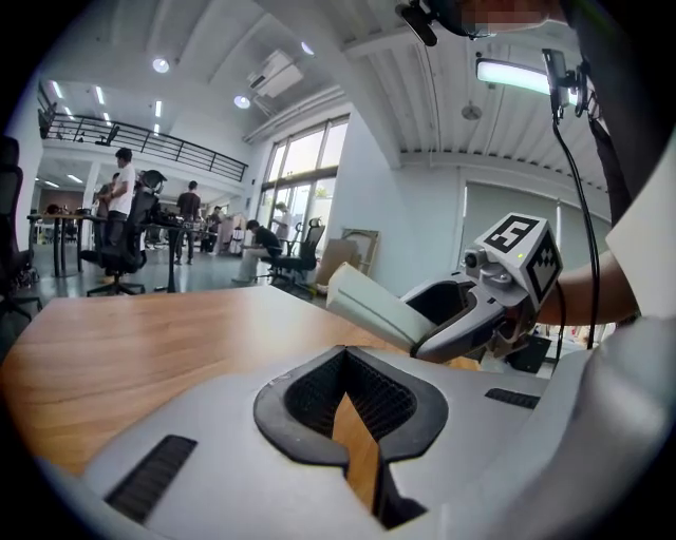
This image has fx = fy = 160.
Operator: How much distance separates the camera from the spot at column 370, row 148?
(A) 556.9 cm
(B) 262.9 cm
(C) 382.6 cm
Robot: B
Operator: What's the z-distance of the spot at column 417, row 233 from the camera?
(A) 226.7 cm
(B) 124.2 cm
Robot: A
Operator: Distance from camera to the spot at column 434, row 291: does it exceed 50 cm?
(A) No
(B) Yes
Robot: A
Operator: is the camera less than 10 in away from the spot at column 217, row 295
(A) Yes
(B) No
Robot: B
